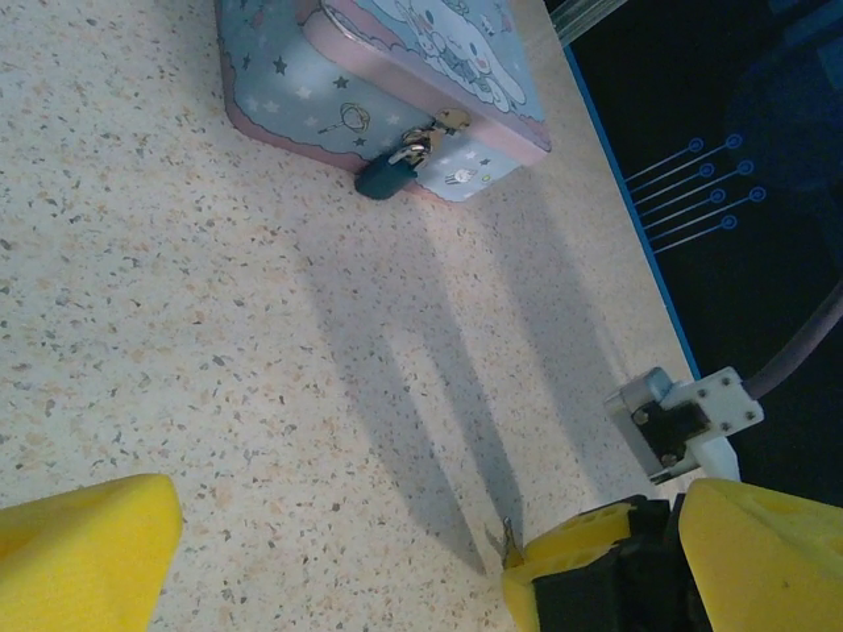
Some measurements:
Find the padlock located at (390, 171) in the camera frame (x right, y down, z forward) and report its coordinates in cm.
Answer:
[-1.6, -7.6, 27.0]
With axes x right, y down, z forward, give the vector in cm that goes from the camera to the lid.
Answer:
[0.8, -12.3, 23.8]
